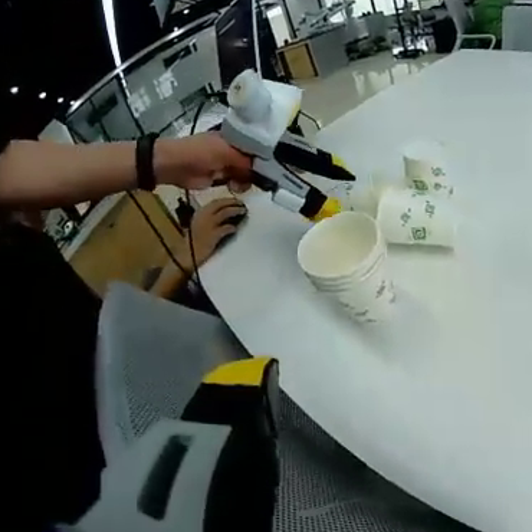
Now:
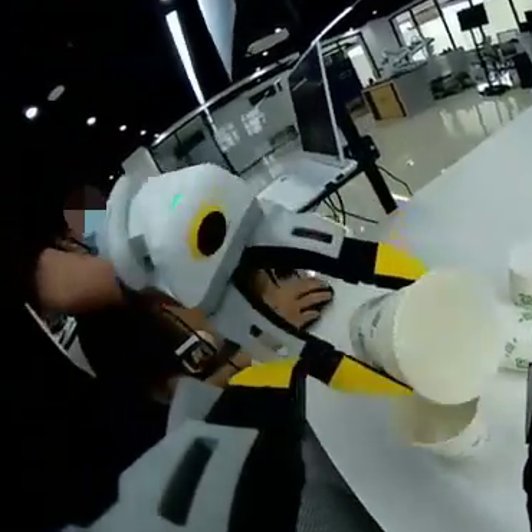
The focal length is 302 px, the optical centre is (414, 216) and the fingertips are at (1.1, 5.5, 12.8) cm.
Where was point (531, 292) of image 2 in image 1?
[423, 177]
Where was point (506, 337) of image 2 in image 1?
[402, 208]
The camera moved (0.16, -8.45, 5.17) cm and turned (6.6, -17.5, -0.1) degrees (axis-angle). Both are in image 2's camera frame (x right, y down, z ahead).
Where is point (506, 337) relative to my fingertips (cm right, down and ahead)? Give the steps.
In image 1: (402, 208)
Lens distortion: too large to triangulate
Depth ≈ 26.0 cm
Right of the camera ≈ 8.7 cm
Down from the camera ≈ 11.4 cm
From the fingertips = (right, down, depth) − fingertips = (8.7, 11.4, 26.0) − (1.1, 5.5, 12.8) = (7.6, 5.9, 13.2) cm
Between the fingers? no
